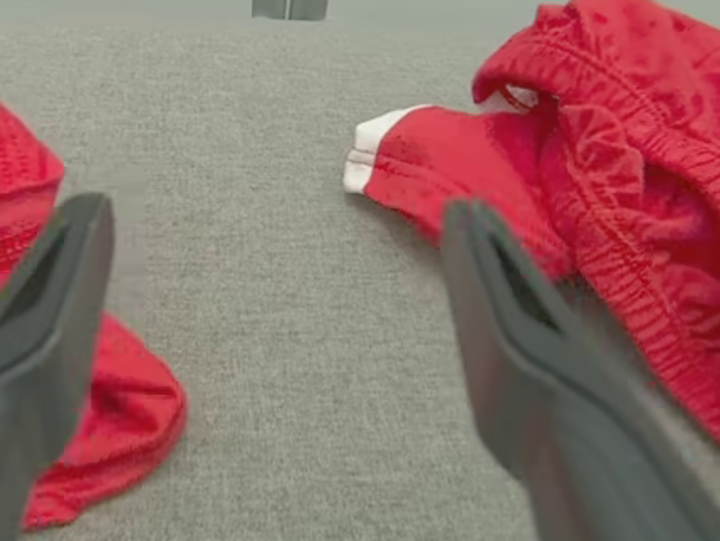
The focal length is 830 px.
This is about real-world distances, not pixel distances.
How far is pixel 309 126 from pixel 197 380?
14.8 cm

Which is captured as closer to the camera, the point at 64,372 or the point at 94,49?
the point at 64,372

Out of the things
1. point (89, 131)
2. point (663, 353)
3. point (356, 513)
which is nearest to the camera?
point (356, 513)

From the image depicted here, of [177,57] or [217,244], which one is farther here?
[177,57]

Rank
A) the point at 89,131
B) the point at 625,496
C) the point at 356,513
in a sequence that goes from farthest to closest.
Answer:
the point at 89,131 > the point at 356,513 > the point at 625,496

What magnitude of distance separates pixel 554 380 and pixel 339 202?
0.768ft

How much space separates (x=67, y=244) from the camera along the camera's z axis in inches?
3.67

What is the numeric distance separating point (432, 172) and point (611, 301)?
0.071 m

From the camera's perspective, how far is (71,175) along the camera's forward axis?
0.297 metres

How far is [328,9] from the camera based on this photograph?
0.773 meters

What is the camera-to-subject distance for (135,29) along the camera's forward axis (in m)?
0.417

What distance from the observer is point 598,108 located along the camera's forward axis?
10.90 inches

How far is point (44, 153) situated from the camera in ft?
0.767

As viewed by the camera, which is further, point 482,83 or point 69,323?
point 482,83

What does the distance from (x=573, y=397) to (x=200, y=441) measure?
0.162 m

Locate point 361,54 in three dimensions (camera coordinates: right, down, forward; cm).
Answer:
(0.2, -11.4, 43.0)

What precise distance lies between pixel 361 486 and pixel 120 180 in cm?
14.7

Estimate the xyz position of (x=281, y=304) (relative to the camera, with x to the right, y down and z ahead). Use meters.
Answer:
(-0.025, 0.011, 0.266)

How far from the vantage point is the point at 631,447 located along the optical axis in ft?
0.248

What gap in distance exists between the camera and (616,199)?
10.46 inches

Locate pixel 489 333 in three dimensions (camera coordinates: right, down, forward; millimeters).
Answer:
(13, 6, 89)

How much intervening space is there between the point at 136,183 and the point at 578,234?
0.155 m

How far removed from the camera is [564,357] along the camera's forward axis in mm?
83
